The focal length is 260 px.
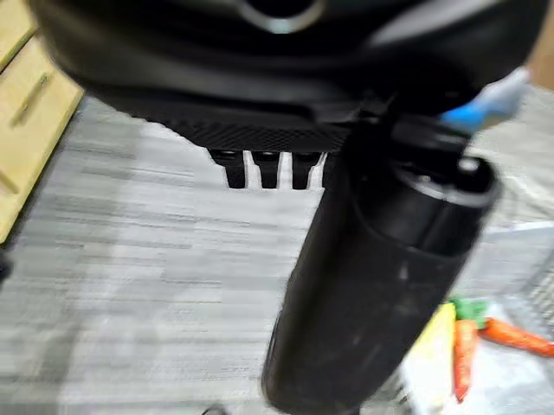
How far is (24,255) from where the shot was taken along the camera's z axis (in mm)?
655

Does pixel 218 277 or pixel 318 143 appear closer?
pixel 318 143

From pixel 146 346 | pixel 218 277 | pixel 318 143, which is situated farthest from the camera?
pixel 218 277

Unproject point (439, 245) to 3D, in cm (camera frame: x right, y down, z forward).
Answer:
(3.1, 0.6, 5.4)

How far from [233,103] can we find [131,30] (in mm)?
21

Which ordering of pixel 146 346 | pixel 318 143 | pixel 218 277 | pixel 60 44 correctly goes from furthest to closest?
pixel 218 277 > pixel 146 346 > pixel 318 143 > pixel 60 44

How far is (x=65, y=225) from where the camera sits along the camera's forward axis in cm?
72.6

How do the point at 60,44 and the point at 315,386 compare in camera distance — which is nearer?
the point at 60,44

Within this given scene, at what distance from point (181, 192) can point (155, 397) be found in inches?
21.30

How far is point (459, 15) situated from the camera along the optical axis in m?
0.041

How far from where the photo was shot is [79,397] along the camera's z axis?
0.525 metres

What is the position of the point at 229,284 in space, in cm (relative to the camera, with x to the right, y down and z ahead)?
(-15.8, 17.6, 69.4)

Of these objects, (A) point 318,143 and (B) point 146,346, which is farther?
(B) point 146,346

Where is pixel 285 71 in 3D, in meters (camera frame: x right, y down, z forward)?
(-0.001, -0.028, 0.051)

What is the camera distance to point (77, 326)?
1.946ft

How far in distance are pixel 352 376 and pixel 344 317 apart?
0.026m

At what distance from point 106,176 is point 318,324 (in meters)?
0.968

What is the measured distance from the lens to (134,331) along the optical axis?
1.974 feet

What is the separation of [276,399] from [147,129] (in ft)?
3.487

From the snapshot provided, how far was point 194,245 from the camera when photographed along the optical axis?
0.742 meters

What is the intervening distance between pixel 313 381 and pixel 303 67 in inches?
3.60

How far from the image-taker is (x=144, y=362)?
0.572 m

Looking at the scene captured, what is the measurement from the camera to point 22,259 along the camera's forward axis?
2.126 ft
